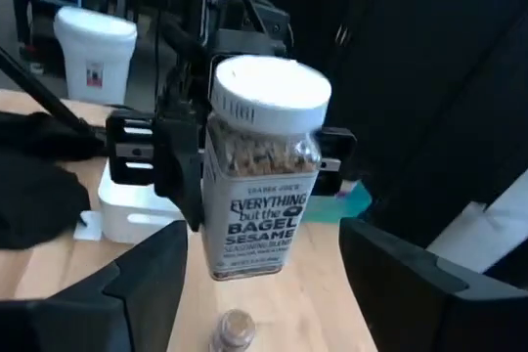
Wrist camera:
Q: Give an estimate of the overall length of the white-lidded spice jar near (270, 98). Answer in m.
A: Around 0.107 m.
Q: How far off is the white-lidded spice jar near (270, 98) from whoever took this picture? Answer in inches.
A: Around 4.5 in.
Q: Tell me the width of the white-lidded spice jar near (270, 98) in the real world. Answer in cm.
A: Around 5.0 cm.
